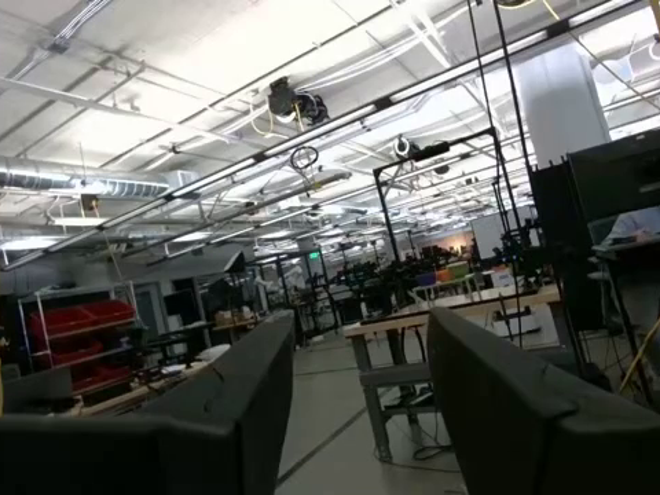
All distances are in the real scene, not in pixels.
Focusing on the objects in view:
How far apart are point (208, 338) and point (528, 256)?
3564 mm

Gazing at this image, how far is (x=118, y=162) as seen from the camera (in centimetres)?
452.1

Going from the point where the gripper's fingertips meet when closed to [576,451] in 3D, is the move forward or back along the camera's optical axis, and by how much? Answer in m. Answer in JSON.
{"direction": "back", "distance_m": 0.054}

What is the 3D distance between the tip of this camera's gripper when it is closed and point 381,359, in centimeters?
265.1

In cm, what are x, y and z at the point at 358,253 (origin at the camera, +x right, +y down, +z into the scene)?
(32.9, 7.4, 537.3)

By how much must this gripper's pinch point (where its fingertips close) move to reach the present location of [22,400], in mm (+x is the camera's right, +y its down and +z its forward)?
(-1485, 718, 1956)

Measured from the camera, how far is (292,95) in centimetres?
388.0

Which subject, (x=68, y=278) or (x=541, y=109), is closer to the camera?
(x=541, y=109)

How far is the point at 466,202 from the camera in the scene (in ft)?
14.442

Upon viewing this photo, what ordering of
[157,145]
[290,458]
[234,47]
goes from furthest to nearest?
[157,145], [234,47], [290,458]

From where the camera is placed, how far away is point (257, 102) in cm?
400.2

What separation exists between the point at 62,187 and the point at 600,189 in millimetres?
4278

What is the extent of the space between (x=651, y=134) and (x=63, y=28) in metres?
3.315

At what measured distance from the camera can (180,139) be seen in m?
4.358

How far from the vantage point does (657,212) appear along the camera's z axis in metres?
2.164

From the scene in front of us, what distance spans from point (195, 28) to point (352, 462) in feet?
9.572

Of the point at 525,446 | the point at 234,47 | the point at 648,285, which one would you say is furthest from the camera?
the point at 234,47

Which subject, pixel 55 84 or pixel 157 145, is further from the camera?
pixel 157 145

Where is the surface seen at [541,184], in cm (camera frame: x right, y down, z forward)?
(120.8, -35.9, 259.4)

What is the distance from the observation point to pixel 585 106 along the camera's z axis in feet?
11.096

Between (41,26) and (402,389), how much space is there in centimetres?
317.6

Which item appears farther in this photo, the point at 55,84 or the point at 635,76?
the point at 635,76

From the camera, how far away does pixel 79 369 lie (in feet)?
11.263

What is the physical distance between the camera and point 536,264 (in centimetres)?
247.5

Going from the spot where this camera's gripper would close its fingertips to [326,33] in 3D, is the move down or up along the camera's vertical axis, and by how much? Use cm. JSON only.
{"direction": "up", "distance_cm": 160.3}

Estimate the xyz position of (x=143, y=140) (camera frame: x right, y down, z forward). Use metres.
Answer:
(-1.786, -1.019, 4.188)

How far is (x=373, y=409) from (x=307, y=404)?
1.439 meters
